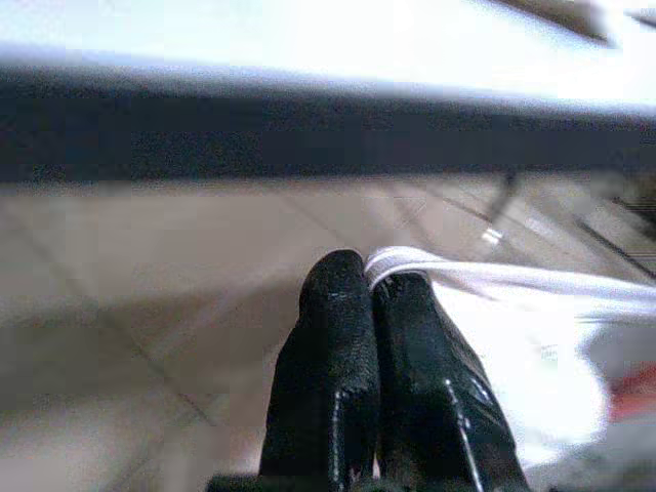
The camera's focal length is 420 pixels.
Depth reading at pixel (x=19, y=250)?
90.8 centimeters
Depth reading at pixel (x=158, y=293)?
91.3 centimeters
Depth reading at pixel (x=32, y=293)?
86.0 centimeters
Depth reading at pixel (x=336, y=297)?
7.3 centimeters
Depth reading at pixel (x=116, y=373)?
81.6 centimeters
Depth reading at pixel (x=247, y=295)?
95.6 centimeters
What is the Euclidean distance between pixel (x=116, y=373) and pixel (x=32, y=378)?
15.6 centimeters
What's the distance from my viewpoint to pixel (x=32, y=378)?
80.2 centimeters
